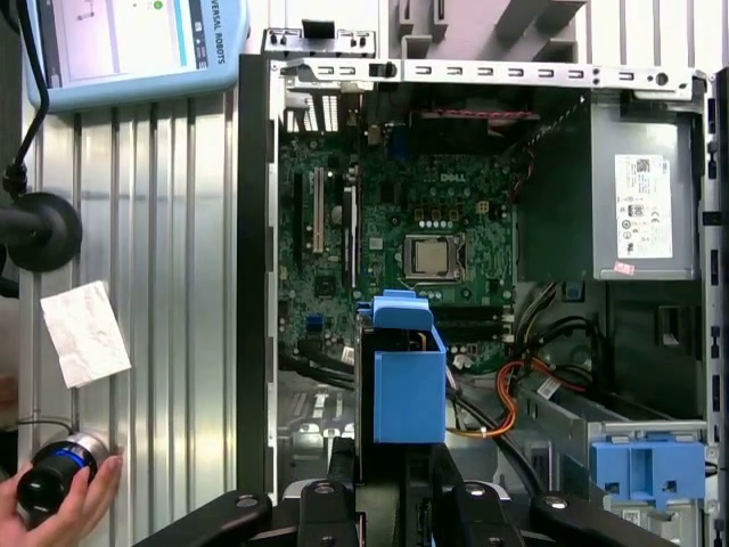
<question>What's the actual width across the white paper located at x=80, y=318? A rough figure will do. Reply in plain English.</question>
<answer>Width-wise, the white paper located at x=80, y=318 comes in at 7 centimetres.</answer>
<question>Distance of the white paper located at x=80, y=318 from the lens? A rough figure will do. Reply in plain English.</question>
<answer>Seen from the camera, the white paper located at x=80, y=318 lies at a depth of 46 centimetres.</answer>
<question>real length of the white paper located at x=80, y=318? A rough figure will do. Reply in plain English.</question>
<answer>The span of the white paper located at x=80, y=318 along its longest direction is 10 centimetres.</answer>
